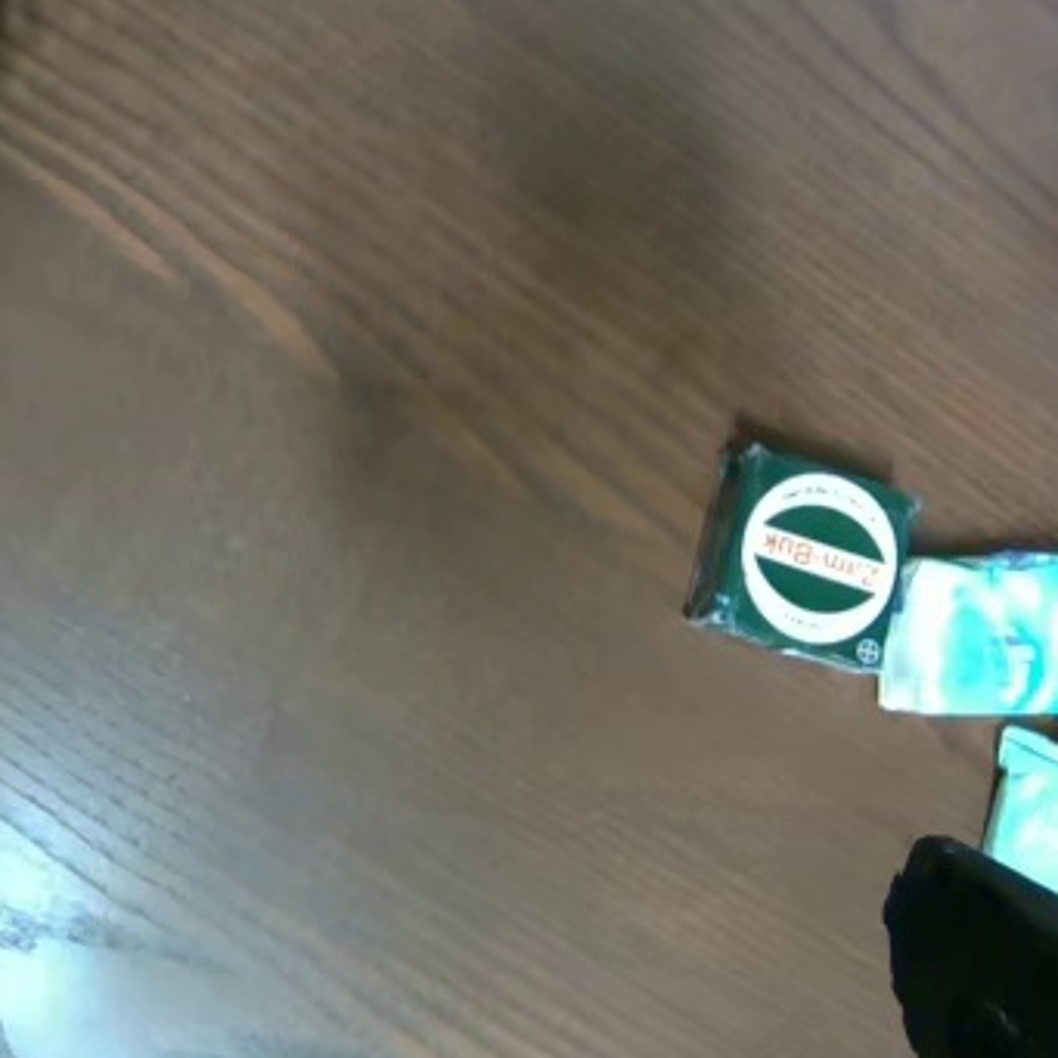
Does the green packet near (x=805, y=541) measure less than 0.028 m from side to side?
No.

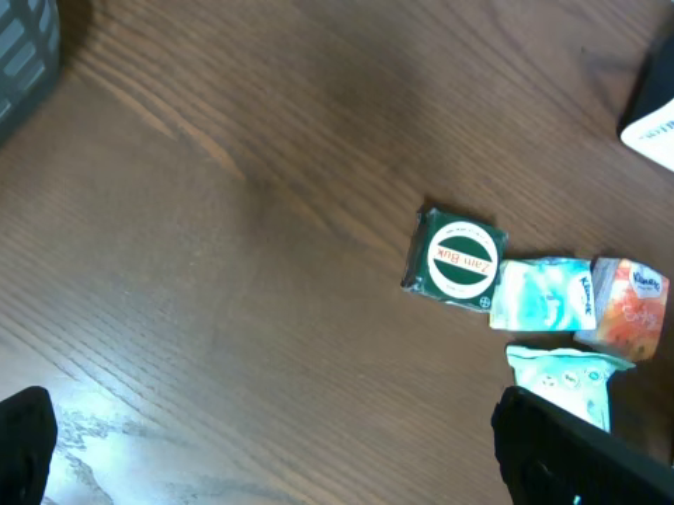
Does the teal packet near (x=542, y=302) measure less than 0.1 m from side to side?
Yes.

